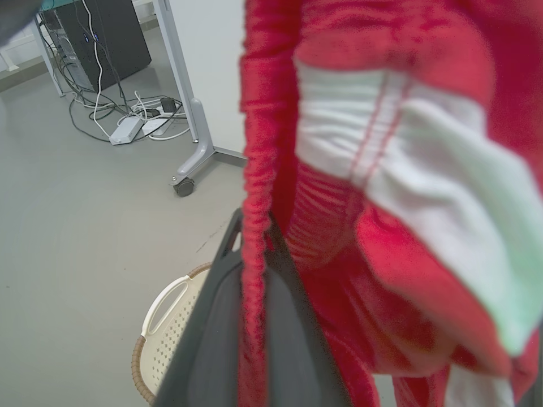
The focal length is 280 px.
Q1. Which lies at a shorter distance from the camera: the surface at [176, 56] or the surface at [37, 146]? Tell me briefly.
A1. I'd say the surface at [176, 56].

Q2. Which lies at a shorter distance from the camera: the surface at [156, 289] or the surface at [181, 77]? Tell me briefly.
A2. I'd say the surface at [156, 289].

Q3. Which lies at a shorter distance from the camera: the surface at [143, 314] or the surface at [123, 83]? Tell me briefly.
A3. I'd say the surface at [143, 314].

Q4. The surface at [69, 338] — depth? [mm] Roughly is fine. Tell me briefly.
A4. The depth is 559 millimeters.

